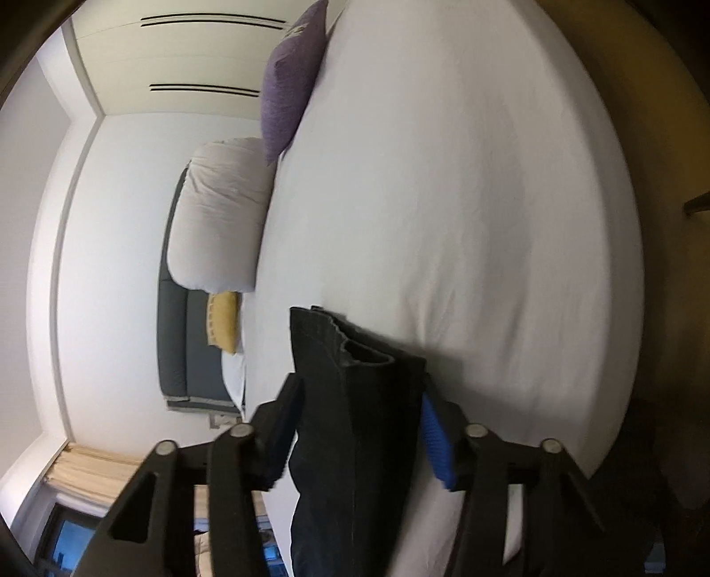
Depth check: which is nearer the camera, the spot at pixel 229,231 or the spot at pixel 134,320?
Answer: spot at pixel 229,231
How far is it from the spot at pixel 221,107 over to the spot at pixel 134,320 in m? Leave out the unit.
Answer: 2.03
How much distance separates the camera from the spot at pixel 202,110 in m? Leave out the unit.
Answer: 1.76
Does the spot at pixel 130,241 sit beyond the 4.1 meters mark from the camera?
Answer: no
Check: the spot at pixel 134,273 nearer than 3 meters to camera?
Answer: yes
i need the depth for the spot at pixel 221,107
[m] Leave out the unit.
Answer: 1.77
